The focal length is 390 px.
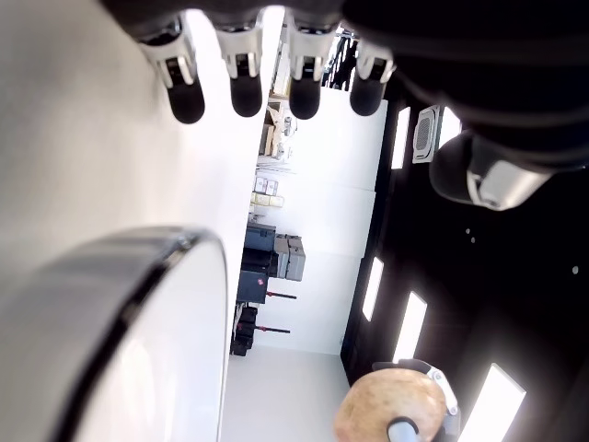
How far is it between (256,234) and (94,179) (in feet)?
13.977

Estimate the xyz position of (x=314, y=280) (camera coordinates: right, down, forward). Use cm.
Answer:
(25.5, 67.0, 449.2)

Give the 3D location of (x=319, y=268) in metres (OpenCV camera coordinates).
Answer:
(0.316, 0.524, 4.455)

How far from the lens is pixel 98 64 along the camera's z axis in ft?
0.240

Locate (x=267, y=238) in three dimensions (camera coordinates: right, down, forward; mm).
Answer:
(-279, 167, 4324)

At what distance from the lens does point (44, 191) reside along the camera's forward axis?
65mm

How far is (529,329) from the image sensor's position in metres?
1.961

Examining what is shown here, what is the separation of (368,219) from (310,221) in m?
0.660

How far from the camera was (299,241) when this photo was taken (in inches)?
173.46

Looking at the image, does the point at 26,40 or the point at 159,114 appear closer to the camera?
the point at 26,40

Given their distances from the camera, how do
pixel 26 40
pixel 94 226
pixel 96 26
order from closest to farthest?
pixel 26 40, pixel 96 26, pixel 94 226

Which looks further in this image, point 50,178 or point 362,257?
point 362,257

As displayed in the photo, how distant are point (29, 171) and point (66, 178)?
1.5cm

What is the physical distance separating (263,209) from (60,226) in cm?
425.5

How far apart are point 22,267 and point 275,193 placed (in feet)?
13.908

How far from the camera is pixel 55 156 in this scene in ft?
0.219

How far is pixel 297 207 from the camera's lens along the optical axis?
432.0 cm

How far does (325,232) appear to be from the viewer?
4381 millimetres

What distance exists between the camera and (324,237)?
4.390 metres

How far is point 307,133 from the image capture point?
4132mm

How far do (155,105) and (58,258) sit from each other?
2.50 inches

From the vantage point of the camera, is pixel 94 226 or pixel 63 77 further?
pixel 94 226

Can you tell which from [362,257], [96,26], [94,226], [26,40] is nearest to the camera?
[26,40]
